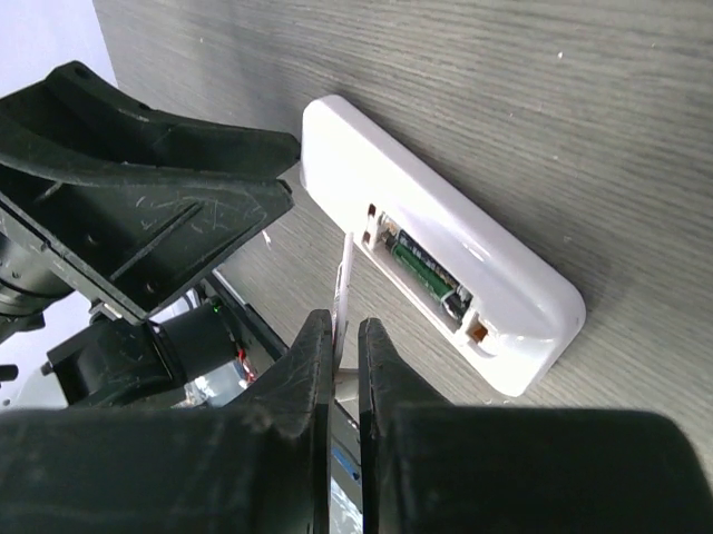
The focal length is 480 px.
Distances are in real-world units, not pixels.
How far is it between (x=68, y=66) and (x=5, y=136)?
0.238ft

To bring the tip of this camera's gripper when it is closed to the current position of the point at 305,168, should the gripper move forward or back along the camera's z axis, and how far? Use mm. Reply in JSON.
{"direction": "forward", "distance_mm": 59}

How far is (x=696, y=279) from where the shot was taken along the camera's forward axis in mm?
112

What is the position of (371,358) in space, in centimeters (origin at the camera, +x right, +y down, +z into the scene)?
(0.3, 1.9, 10.2)

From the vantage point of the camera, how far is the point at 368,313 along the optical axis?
252mm

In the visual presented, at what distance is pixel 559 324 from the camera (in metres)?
0.134

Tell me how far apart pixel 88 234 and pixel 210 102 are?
158mm

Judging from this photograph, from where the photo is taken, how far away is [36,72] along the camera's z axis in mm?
521

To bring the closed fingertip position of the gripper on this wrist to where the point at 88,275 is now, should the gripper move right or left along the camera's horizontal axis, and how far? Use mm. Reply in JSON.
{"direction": "left", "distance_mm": 107}

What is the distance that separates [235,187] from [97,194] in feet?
0.175

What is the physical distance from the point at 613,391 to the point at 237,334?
35.8cm

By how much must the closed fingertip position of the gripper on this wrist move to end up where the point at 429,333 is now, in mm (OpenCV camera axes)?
(34, 12, 63)

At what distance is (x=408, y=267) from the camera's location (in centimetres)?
17.1

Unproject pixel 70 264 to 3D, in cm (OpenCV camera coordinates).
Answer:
(-11.5, -0.1, 19.4)

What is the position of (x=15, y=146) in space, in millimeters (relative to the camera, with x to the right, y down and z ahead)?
(-123, -44, 173)

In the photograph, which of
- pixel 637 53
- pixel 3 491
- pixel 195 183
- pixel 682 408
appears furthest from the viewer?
pixel 195 183

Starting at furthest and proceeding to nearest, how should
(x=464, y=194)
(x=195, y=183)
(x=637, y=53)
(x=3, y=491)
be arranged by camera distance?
(x=195, y=183) → (x=464, y=194) → (x=637, y=53) → (x=3, y=491)

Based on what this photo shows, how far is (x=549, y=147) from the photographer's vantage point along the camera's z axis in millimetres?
131

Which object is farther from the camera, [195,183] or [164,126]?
[164,126]

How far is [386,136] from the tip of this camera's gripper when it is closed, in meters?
0.071

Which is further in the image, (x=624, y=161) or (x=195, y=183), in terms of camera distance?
(x=195, y=183)

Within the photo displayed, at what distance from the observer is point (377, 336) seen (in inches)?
4.67

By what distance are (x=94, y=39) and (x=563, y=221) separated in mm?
561

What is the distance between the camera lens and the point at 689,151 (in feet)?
0.340

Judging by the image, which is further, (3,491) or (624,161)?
(624,161)

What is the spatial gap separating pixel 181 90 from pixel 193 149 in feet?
0.500

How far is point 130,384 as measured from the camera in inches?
14.99
